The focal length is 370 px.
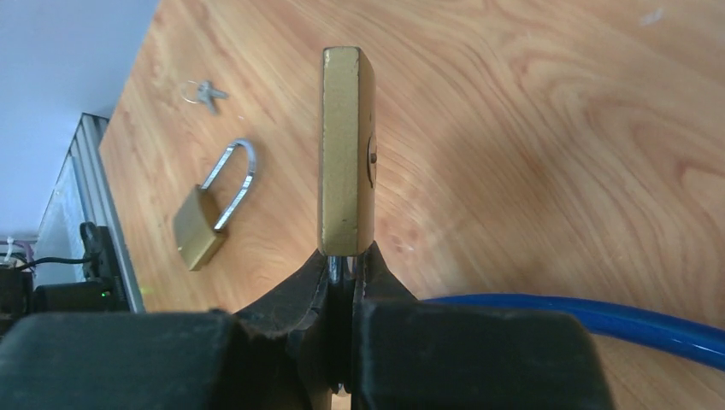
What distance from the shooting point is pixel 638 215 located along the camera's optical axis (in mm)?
133

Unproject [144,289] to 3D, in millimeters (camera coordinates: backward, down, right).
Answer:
(-378, 90, -223)

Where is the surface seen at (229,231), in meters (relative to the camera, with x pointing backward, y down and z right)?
(-0.290, 0.023, -0.102)

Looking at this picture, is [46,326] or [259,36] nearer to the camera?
[46,326]

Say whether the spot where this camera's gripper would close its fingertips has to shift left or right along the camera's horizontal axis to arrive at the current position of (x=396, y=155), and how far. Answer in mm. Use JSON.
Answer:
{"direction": "right", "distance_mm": 26}

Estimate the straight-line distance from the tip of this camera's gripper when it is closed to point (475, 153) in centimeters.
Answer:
7.7

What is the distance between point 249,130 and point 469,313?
0.907ft

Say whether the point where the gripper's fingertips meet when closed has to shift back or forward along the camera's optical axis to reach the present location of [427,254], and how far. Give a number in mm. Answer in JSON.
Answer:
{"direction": "forward", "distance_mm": 34}

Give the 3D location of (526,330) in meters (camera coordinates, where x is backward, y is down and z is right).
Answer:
(-0.033, 0.012, 0.015)

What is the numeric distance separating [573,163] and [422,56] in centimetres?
9.4

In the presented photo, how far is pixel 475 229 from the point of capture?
6.67 inches

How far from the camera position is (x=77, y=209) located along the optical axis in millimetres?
520

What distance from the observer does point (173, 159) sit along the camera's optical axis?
0.36 metres

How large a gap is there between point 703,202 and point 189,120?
0.36m

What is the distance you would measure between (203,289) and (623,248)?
0.959ft

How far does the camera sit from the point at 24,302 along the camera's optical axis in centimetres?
33.8

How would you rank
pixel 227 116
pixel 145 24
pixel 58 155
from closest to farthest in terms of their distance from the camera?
pixel 227 116 → pixel 145 24 → pixel 58 155

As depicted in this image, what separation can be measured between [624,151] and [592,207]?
24 millimetres

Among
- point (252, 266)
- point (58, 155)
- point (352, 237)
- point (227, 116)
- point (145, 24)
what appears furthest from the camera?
point (58, 155)

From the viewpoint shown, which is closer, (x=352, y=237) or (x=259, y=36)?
(x=352, y=237)

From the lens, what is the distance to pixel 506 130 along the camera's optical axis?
0.16m

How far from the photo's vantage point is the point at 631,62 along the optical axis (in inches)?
5.42

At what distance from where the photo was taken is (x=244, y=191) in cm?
27.1

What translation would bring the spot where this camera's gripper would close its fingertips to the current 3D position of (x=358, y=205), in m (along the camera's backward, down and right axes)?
(0.059, -0.017, 0.006)

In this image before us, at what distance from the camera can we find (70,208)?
53.9 cm

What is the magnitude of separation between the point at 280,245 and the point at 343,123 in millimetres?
178

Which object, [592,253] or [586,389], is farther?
[592,253]
